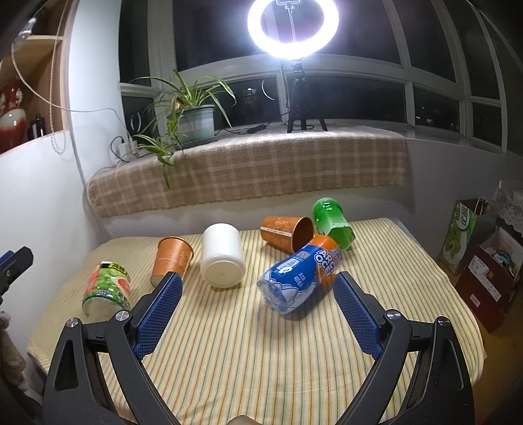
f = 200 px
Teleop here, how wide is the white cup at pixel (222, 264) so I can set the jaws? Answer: Something like 6.5 centimetres.
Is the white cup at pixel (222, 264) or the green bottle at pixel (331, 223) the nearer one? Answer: The white cup is closer.
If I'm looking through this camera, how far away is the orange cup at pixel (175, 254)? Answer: Roughly 31.7 centimetres from the viewpoint.
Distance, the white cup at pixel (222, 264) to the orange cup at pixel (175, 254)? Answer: About 9.5 centimetres.
